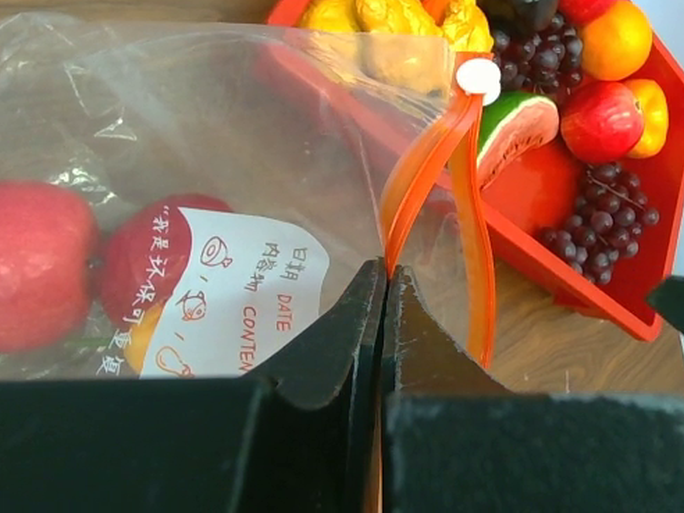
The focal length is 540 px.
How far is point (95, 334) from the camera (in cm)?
24.1
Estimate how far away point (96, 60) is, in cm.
29.2
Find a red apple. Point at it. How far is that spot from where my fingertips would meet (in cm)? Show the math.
Where the fingertips would meet: pixel (389, 273), depth ≈ 14.8 cm
Red apple: pixel (602, 120), depth ≈ 50.2 cm
Ahead = object depth − fingertip depth = 50.2 − 14.8 = 35.4 cm
Right of the fingertips ≈ 17.8 cm
Down from the fingertips ≈ -8.3 cm
Distance = √(ahead² + right² + down²) = √(35.4² + 17.8² + (-8.3)²) = 40.5 cm
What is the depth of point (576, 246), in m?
0.506
